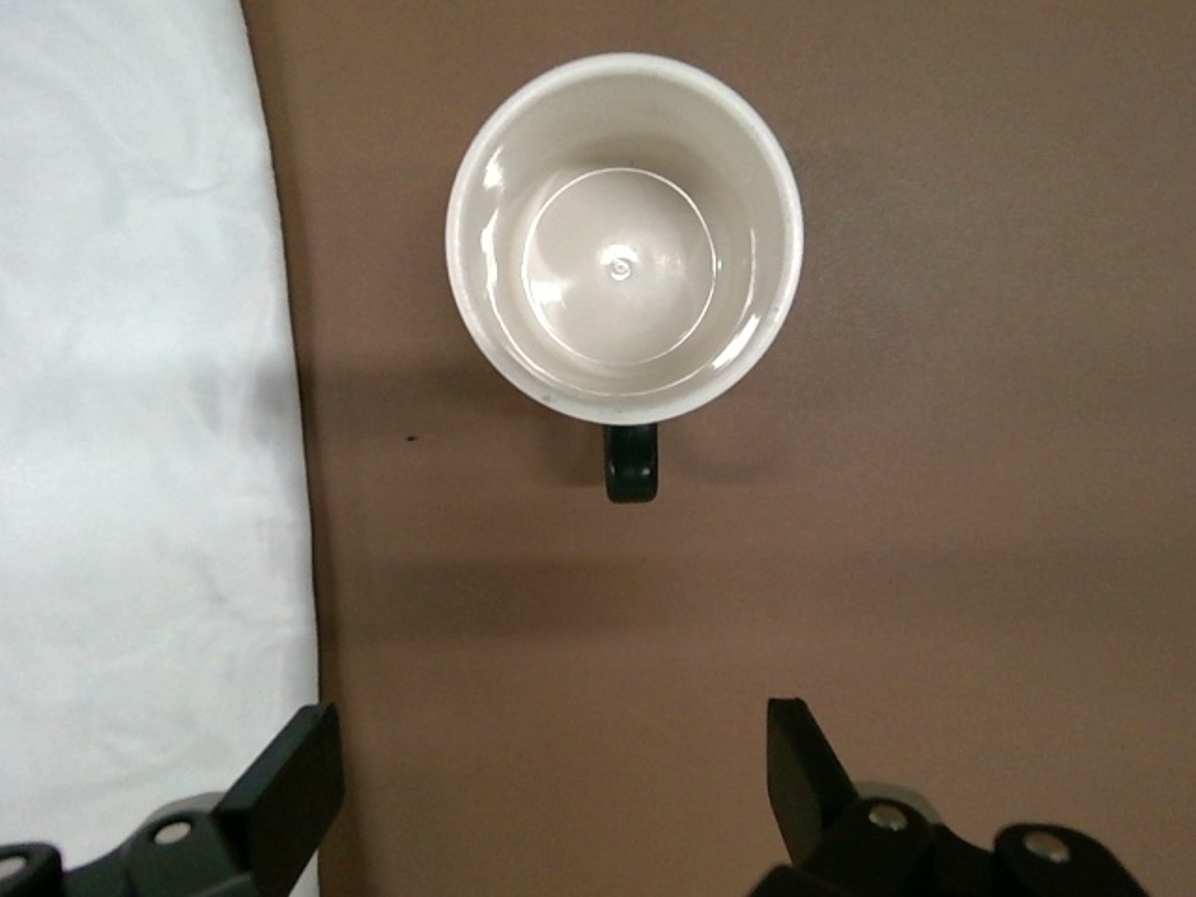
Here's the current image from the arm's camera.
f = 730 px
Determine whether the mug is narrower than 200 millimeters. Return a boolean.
true
